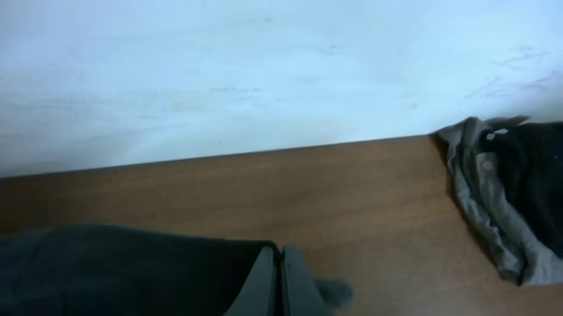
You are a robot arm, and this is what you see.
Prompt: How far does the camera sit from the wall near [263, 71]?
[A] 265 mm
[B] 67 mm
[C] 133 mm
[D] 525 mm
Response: [A] 265 mm

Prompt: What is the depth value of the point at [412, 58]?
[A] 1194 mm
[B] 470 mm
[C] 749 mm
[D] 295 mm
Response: [D] 295 mm

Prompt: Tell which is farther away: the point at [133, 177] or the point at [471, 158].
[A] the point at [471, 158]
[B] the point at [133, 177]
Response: [A] the point at [471, 158]

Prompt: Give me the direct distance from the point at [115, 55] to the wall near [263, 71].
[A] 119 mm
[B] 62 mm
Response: [A] 119 mm

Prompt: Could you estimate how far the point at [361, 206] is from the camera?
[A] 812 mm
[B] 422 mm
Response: [B] 422 mm

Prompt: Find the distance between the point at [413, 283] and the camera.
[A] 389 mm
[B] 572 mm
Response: [A] 389 mm

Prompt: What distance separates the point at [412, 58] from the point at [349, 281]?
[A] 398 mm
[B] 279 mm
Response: [B] 279 mm

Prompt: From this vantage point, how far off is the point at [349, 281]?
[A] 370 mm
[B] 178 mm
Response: [A] 370 mm

